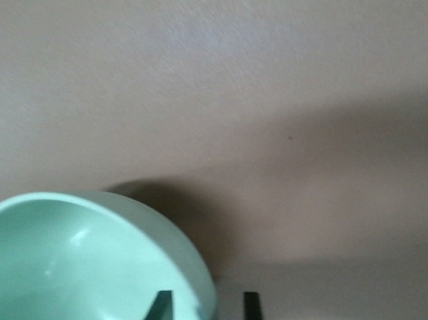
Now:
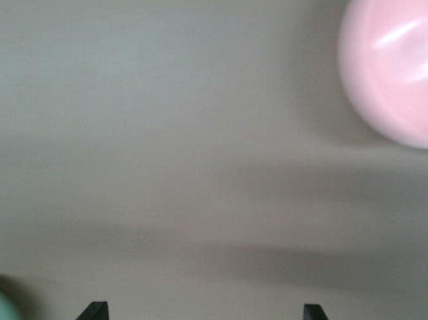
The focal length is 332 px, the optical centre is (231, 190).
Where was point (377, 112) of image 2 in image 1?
out of view
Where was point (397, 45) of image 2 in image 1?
out of view
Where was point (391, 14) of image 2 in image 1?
out of view
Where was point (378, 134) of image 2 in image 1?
out of view
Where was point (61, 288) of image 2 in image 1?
[256, 180]
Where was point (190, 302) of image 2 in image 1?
out of view
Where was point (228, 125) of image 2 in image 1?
out of view
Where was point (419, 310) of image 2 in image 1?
out of view
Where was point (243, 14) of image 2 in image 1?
out of view
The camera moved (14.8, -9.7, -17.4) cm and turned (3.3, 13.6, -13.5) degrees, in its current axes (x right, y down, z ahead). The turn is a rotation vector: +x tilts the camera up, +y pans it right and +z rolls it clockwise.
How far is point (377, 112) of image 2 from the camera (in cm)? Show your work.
Match in image 1: out of view, so can't triangulate
Depth by eye ≈ 23.3 cm
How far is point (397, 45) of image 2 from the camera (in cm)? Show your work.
Match in image 1: out of view, so can't triangulate
Depth by eye ≈ 24.5 cm
